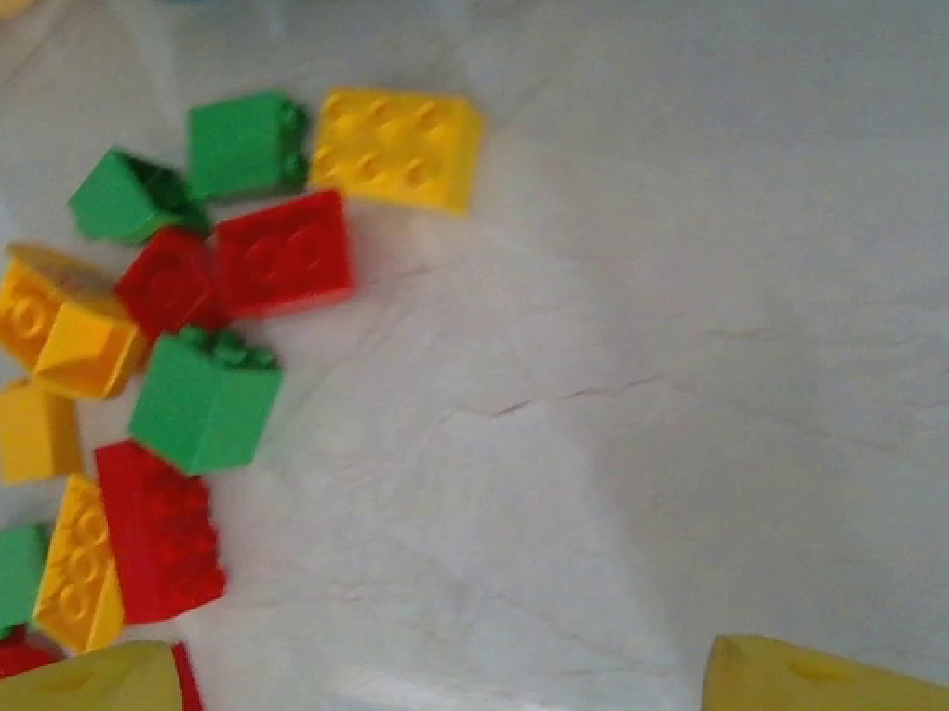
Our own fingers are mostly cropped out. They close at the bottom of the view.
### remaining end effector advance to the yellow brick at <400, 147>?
That'd be 160 millimeters.

